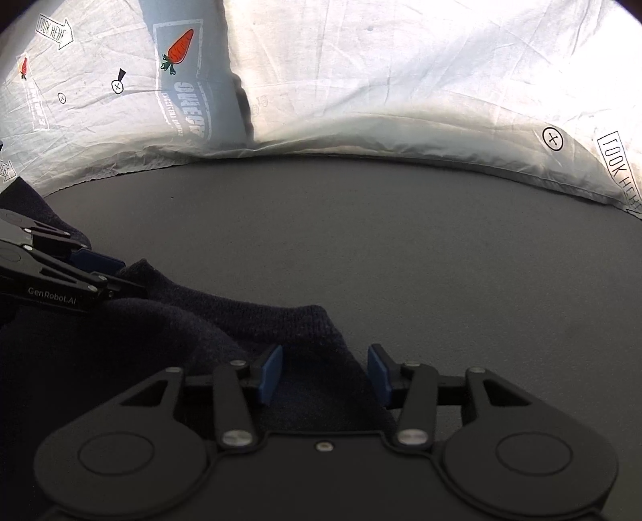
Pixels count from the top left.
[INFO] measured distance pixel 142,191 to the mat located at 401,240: 346 millimetres
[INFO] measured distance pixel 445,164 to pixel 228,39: 276 millimetres
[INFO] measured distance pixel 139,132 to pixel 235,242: 326 millimetres
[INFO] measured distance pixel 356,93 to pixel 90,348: 321 millimetres
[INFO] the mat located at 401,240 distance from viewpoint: 230 millimetres
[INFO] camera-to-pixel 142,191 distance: 343 millimetres
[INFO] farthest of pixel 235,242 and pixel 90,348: Pixel 235,242
